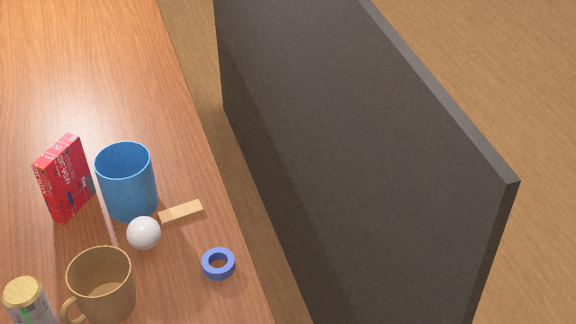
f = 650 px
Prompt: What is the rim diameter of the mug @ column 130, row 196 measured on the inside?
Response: 9.0 centimeters.

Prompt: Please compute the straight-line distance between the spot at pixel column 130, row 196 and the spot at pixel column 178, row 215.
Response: 9.2 centimeters.

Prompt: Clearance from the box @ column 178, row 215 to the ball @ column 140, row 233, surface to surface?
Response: 2.0 centimeters.

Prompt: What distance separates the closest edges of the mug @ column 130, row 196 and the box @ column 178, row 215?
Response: 1.1 centimeters.

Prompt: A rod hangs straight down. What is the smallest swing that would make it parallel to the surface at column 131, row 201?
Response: 1 deg.

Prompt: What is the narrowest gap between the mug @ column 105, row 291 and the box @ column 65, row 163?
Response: 14.9 centimeters.

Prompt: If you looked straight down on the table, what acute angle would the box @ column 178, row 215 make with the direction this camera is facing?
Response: 65 deg.

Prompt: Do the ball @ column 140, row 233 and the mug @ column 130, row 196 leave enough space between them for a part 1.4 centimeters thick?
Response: Yes.

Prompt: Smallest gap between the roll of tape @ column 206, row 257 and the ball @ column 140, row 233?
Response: 8.1 centimeters.

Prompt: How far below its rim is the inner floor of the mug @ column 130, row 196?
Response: 10.6 centimeters.

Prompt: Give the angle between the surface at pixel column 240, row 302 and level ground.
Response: 0 deg.

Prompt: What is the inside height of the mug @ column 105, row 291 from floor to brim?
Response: 8.3 centimeters.

